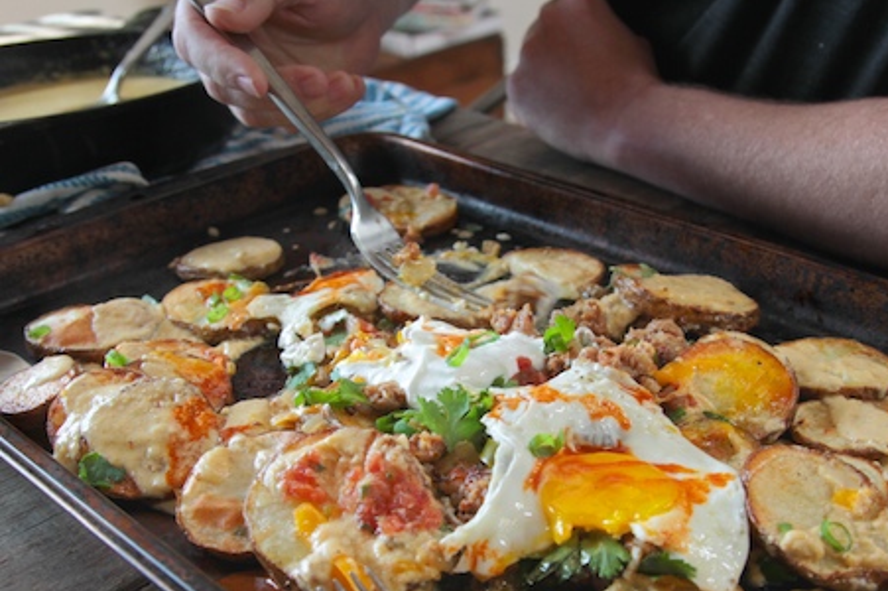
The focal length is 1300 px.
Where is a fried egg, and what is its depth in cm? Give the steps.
Location: (601, 479)
Edges: (495, 459), (743, 511)
Span in the image = sqrt((743 - 495)^2 + (511 - 459)^2) = 253 px
Real span ≈ 8.0 cm
Distance = focal length * real span / span in the image = 1300 * 8.0 / 253 = 41.1 cm
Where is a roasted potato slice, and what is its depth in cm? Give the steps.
Location: (347, 513)
Edges: (247, 503), (447, 521)
Span in the image = sqrt((447 - 247)^2 + (521 - 503)^2) = 201 px
Real span ≈ 6.3 cm
Distance = focal length * real span / span in the image = 1300 * 6.3 / 201 = 40.7 cm
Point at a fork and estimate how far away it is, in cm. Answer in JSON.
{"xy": [363, 209], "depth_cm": 58.1}
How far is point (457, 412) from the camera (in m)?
0.44
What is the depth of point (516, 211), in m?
0.62
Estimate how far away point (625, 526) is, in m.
0.40
